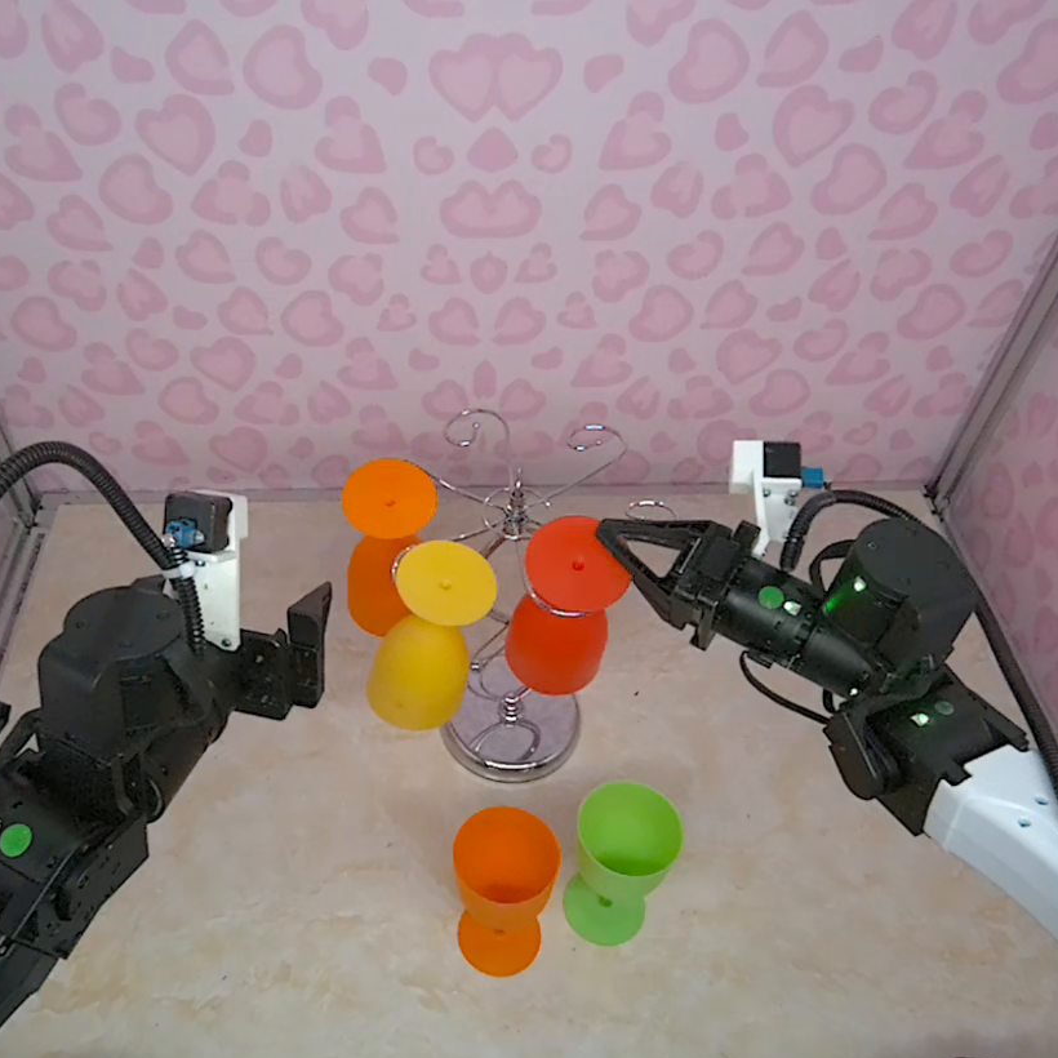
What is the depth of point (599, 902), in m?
0.89
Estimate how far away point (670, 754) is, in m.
1.00
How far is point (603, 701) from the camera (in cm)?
103.4
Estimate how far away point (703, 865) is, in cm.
92.7
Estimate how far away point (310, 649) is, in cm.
59.1
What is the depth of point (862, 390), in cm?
115.3
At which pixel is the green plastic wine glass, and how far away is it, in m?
(630, 832), 0.824 m
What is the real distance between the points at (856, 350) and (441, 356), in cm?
47.7
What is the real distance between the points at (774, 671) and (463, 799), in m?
0.42
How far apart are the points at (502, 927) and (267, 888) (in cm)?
22.2
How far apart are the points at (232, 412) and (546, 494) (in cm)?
52.9
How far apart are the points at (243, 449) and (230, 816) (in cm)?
46.9
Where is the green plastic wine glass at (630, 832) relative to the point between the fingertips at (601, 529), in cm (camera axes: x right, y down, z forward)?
4.8, 25.2, 13.8
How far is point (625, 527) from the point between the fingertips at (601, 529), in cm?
1.7
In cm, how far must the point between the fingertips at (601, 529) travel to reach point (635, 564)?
3.9
